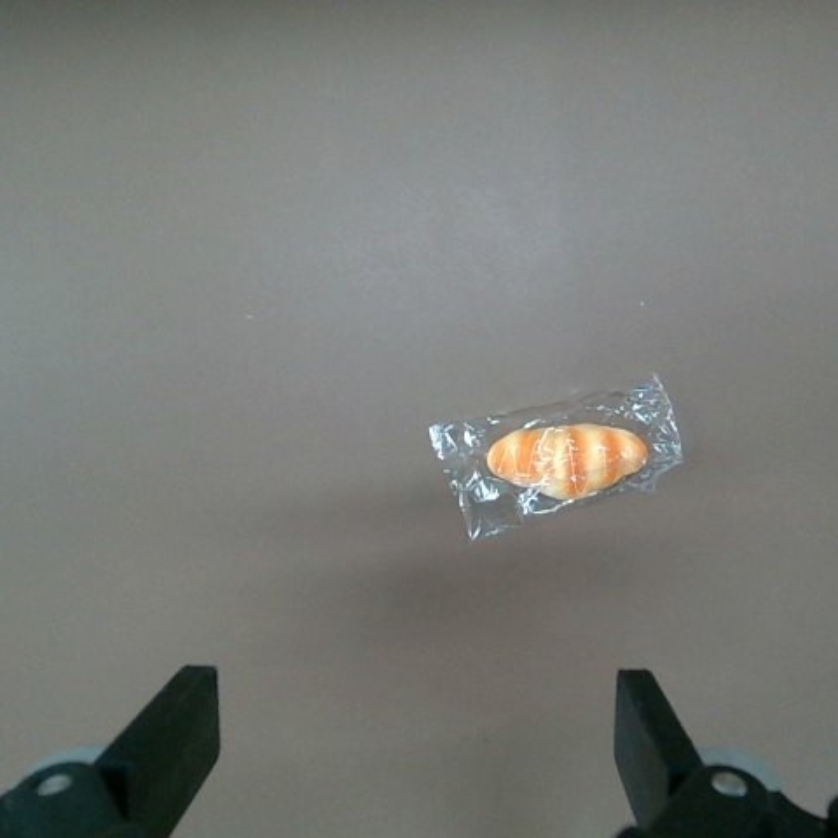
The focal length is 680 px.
Prompt: Could you estimate how far the roll at (566, 460) is from the fingertips of the gripper?
Response: 16.1 inches

